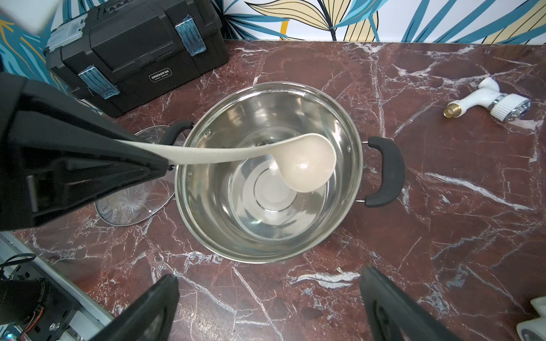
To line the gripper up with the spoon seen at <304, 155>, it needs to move 5 cm right.
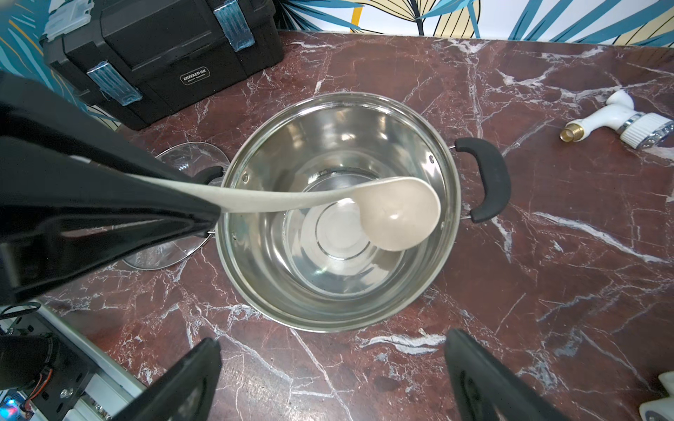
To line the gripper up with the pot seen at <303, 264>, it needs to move 4 cm left.
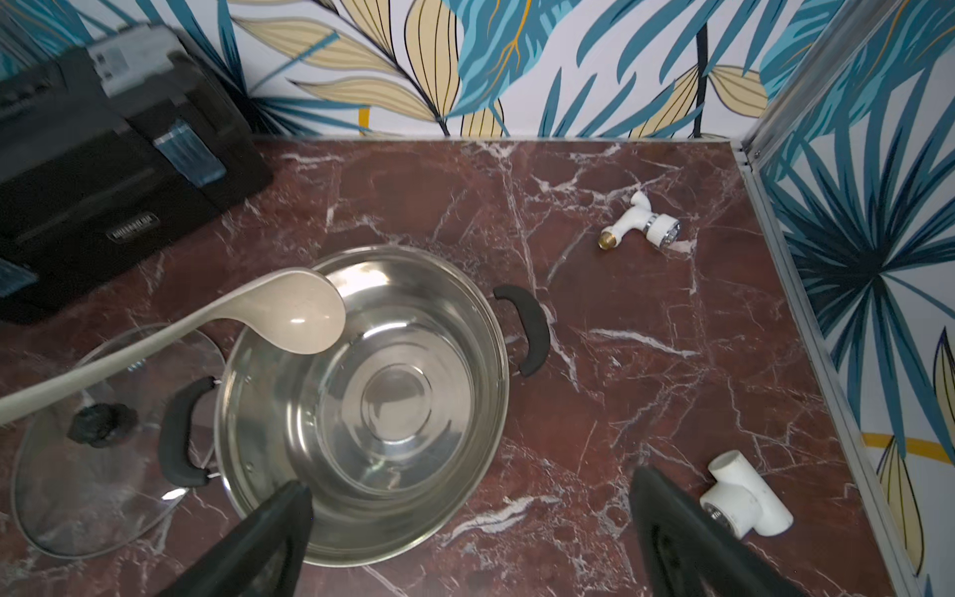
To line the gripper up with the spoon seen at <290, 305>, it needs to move 15 cm left.
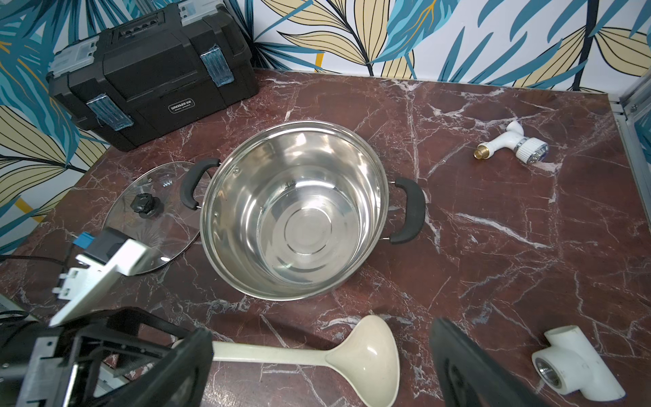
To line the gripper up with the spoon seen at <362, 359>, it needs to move 5 cm right.
